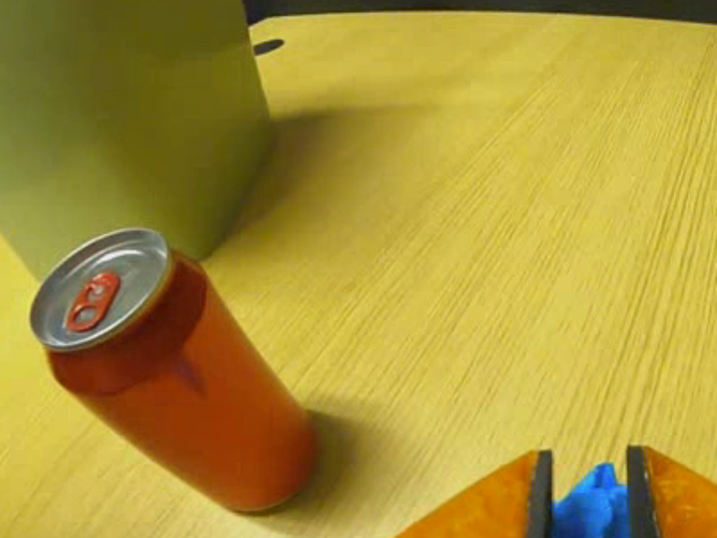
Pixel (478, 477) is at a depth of 21.1 cm.
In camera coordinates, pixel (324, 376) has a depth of 27.3 cm.
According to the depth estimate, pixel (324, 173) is 41.3 cm from the camera.
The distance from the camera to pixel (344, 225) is 35.9 cm.
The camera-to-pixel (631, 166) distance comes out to 32.6 cm.
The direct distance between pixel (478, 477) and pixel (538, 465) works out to 8.8 cm.
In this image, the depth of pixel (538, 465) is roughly 13.1 cm.
